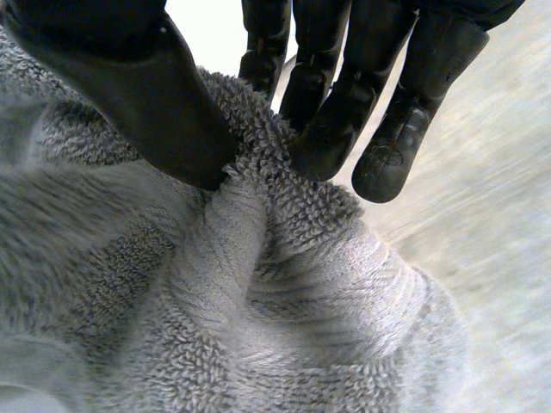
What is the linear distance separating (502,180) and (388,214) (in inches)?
7.63

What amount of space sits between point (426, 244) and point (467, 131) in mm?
220

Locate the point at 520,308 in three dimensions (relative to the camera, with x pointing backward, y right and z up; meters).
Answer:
(-0.497, 0.367, -0.155)

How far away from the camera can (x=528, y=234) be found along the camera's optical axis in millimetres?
516

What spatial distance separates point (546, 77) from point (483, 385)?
50.6 centimetres

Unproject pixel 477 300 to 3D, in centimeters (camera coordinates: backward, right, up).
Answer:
(-53.0, 32.3, -15.3)

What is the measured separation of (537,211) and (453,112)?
0.23 m

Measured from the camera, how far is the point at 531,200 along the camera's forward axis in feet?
1.73

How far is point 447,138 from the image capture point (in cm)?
62.8

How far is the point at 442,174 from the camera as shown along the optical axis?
61.7 centimetres

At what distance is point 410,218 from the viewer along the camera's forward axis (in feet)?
2.06

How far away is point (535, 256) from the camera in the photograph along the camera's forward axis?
0.50 metres

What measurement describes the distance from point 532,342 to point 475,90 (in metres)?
0.43

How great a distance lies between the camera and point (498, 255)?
53.2cm

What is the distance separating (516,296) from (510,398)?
143 millimetres

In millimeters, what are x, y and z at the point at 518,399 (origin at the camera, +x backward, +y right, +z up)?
(-471, 344, -274)

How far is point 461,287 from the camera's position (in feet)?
1.80

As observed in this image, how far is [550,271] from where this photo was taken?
1.605 feet
